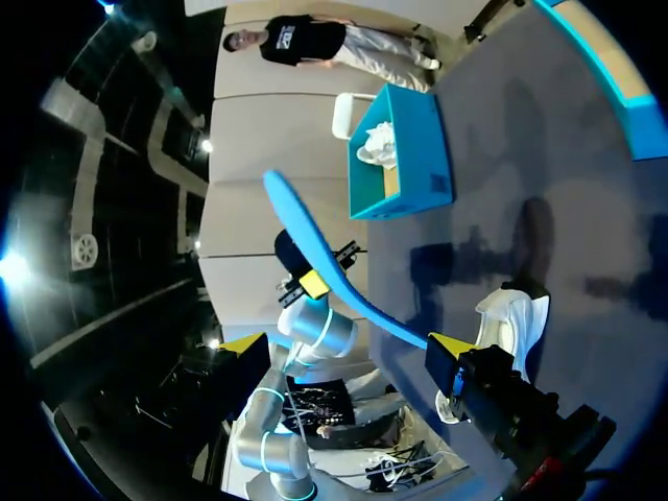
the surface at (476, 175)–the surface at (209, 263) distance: 179 cm
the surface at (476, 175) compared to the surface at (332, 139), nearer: the surface at (476, 175)
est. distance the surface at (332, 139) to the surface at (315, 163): 27 cm
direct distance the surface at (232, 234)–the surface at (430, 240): 154 cm
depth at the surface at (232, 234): 157 cm
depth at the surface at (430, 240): 54 cm
